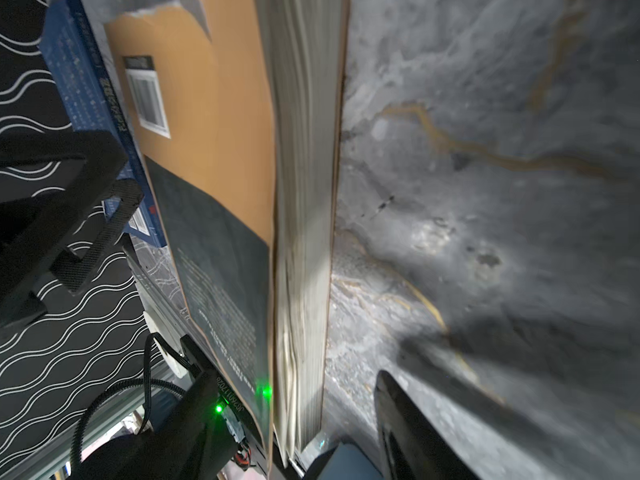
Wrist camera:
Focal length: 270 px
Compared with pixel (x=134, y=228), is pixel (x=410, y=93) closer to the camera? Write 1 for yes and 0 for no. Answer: 1
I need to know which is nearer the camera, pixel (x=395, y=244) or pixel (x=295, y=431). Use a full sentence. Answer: The nearer to the camera, of pixel (x=395, y=244) and pixel (x=295, y=431), is pixel (x=395, y=244).
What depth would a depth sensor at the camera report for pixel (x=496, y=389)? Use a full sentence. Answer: Pixel (x=496, y=389) is at a depth of 0.079 metres.
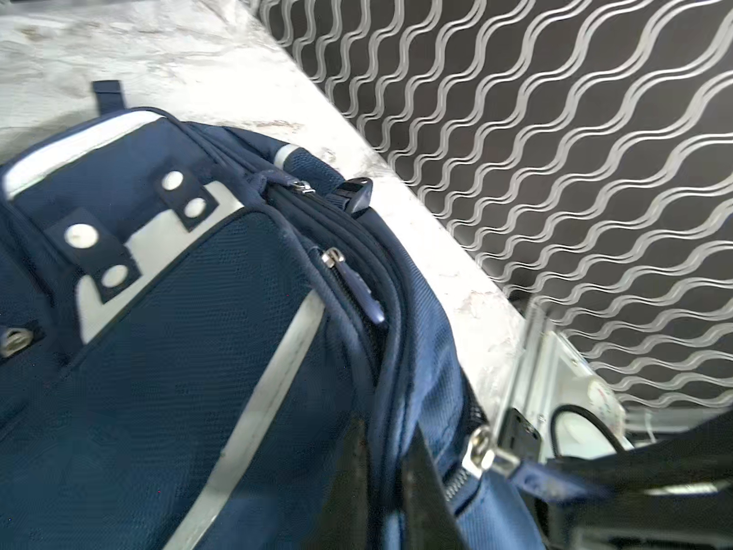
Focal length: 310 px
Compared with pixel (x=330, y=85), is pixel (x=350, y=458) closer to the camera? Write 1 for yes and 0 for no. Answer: 1
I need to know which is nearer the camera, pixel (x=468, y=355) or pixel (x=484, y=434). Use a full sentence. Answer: The nearer to the camera, of pixel (x=468, y=355) and pixel (x=484, y=434), is pixel (x=484, y=434).
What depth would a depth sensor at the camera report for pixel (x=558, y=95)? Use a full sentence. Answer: Pixel (x=558, y=95) is at a depth of 0.358 metres.
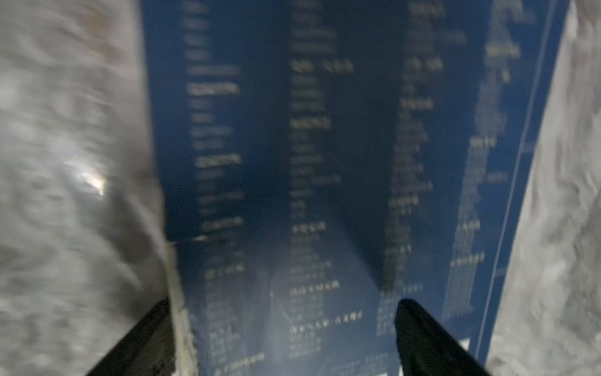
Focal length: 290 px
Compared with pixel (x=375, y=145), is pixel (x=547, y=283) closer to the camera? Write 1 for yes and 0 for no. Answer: 0
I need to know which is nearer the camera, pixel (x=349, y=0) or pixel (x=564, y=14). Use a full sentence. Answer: The nearer to the camera, of pixel (x=349, y=0) and pixel (x=564, y=14), is pixel (x=349, y=0).
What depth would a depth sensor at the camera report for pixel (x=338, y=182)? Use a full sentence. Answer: Pixel (x=338, y=182) is at a depth of 0.096 metres.
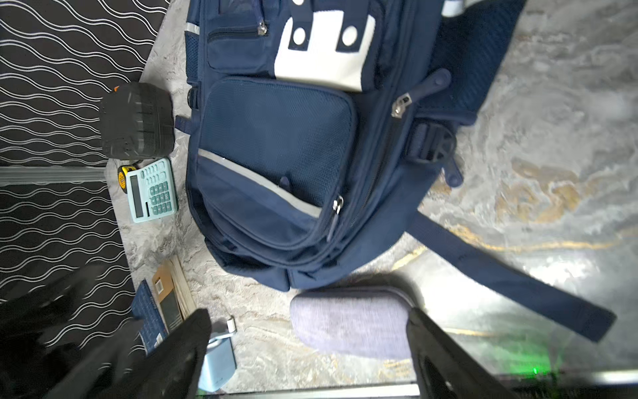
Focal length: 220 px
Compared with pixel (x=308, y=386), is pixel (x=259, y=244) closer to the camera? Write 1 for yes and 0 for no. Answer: 1
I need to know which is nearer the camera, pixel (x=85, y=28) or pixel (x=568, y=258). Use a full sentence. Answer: The nearer to the camera, of pixel (x=85, y=28) and pixel (x=568, y=258), is pixel (x=568, y=258).
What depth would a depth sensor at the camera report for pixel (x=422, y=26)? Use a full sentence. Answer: Pixel (x=422, y=26) is at a depth of 0.173 metres.
